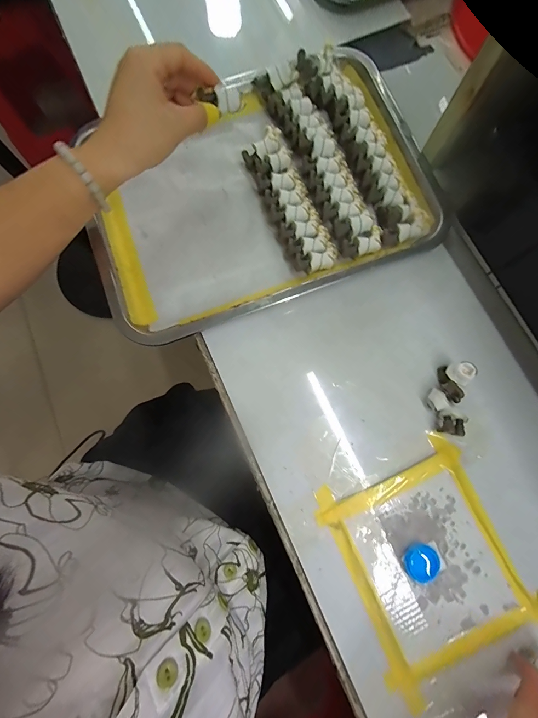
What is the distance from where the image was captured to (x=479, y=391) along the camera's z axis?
0.29 meters

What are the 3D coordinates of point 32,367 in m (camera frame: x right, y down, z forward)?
(-0.766, 0.027, 0.993)

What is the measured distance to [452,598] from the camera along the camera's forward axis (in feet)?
0.87

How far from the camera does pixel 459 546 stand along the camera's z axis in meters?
0.27

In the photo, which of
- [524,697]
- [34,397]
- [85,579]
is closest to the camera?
[85,579]

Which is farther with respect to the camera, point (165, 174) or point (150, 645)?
point (165, 174)

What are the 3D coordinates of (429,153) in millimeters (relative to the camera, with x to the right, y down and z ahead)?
(166, -212, 317)

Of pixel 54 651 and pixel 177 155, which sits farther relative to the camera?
pixel 177 155

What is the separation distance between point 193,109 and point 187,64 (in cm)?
3.0

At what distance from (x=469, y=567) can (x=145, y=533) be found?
0.903ft

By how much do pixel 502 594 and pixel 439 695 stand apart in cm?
9.7

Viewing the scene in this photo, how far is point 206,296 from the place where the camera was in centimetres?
31.4

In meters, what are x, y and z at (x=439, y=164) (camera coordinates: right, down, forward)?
(0.177, -0.202, 0.320)

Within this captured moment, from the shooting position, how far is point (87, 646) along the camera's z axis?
165 millimetres

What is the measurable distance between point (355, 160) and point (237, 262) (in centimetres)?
16.2

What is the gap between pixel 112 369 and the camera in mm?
1125

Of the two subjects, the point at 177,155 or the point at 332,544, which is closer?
the point at 332,544

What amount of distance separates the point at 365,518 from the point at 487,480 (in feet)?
0.39

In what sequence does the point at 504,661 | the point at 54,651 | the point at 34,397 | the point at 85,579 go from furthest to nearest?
the point at 34,397 > the point at 504,661 > the point at 85,579 > the point at 54,651

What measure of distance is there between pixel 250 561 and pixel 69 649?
6.96 inches

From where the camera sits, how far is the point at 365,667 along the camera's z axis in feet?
0.84

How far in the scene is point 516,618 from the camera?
0.26 m

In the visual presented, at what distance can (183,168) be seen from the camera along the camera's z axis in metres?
0.34
